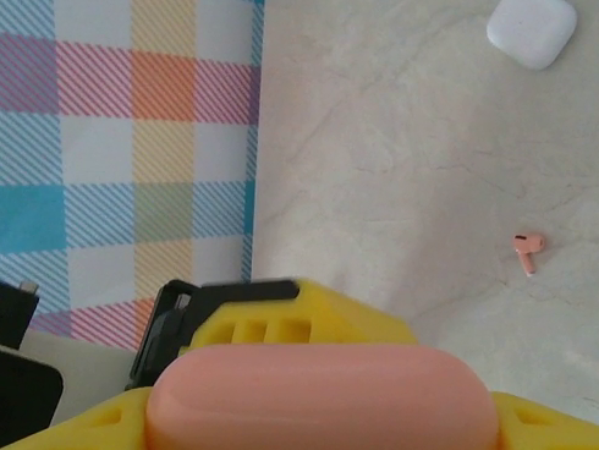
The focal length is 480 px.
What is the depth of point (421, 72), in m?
0.429
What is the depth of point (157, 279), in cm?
71.5
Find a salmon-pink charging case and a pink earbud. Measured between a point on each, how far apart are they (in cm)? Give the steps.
Salmon-pink charging case: at (302, 438), depth ≈ 7.1 cm
Pink earbud: at (525, 245), depth ≈ 34.7 cm
Difference across the image ≈ 15.7 cm
Depth difference = 34.7 − 7.1 = 27.6 cm
Distance = √(difference across the image² + depth difference²) = √(15.7² + 27.6²) = 31.8 cm
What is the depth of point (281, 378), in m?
0.076
